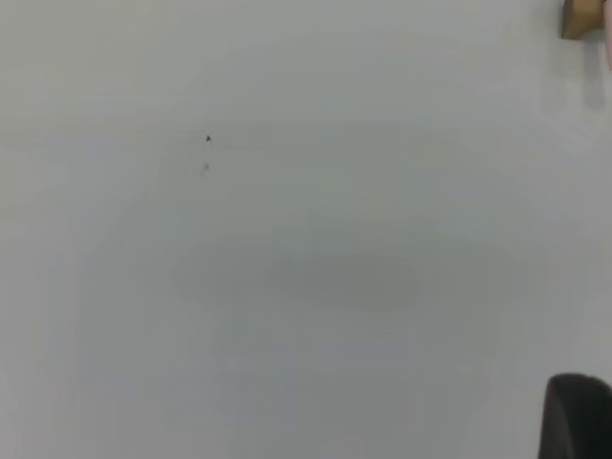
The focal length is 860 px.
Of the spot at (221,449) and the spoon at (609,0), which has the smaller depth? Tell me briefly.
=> The spot at (221,449) is in front.
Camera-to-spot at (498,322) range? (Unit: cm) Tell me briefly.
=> Maybe 50.6 centimetres.
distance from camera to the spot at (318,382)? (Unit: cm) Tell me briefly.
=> 49.7 centimetres or so.
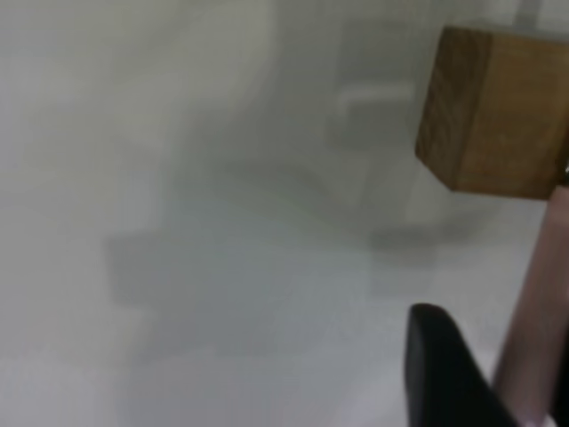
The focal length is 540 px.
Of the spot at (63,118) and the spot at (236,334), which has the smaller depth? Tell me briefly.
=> The spot at (63,118) is in front.
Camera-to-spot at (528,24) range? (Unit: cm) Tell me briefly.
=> Maybe 14.7 centimetres.
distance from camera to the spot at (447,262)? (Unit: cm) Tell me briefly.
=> 17.1 centimetres or so.
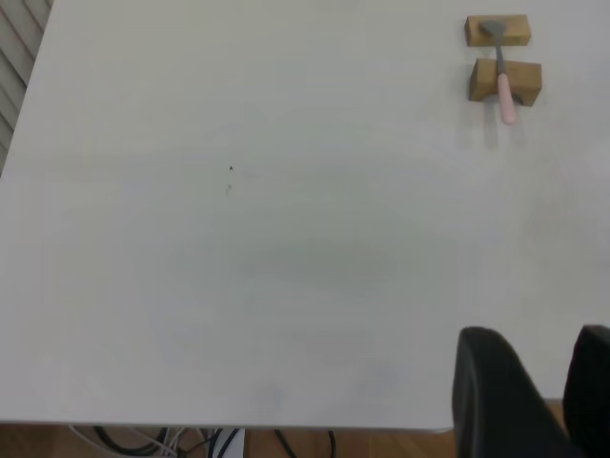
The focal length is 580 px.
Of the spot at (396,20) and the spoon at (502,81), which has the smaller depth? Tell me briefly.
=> The spoon at (502,81) is in front.
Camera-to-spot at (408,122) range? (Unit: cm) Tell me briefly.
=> Maybe 59.1 centimetres.
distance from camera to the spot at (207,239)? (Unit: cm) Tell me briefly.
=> 53.9 centimetres or so.
